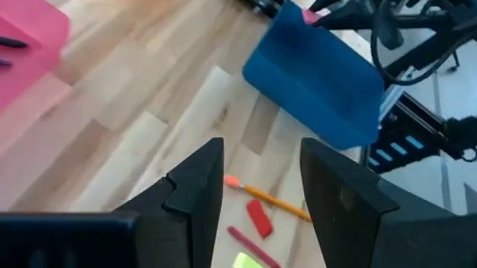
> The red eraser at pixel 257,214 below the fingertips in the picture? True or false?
True.
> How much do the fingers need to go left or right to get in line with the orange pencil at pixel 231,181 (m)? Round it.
Looks like 0.02 m left.
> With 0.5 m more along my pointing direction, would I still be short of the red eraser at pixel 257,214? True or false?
false
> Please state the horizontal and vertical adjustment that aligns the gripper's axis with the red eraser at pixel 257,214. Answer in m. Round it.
Move the gripper 0.01 m right and 0.23 m down.
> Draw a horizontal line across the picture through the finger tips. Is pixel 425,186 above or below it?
In the picture, pixel 425,186 is below the finger tips.
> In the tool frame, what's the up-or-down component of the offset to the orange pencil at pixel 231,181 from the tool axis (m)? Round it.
Looks like 0.19 m down.
